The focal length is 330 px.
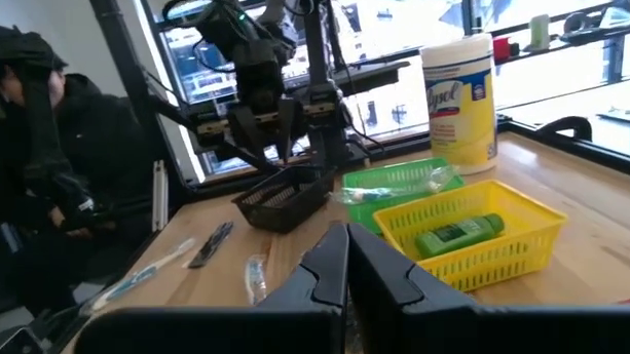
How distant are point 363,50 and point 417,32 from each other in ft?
1.786

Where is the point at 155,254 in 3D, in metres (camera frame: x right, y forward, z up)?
(-0.258, 0.542, -0.126)

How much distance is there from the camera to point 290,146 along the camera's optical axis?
40.1 cm

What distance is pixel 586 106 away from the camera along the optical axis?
2.998 metres

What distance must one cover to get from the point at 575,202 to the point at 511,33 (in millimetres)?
3395

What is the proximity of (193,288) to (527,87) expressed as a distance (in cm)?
372.3

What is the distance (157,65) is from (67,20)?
703mm

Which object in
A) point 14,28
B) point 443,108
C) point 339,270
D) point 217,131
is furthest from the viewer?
point 14,28

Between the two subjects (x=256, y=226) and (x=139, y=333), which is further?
(x=256, y=226)

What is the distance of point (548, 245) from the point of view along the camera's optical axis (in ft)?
0.987

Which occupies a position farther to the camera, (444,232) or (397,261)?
(444,232)

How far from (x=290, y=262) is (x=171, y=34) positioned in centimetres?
327.0

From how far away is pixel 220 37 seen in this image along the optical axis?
0.408 metres

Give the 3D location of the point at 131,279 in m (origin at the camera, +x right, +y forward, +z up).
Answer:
(-0.260, 0.472, -0.145)

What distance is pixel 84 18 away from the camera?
2.673m

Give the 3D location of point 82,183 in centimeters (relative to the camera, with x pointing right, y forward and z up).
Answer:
(-52.5, 75.7, -1.4)

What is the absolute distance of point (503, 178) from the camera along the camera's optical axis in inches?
20.10

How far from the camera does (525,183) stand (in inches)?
18.94

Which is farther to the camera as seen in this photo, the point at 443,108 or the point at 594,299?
the point at 443,108

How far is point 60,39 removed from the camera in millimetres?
2717

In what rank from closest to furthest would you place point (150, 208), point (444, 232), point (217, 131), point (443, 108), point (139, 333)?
point (139, 333), point (444, 232), point (217, 131), point (443, 108), point (150, 208)

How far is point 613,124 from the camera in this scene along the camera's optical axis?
102.45 inches

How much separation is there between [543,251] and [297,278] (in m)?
0.322
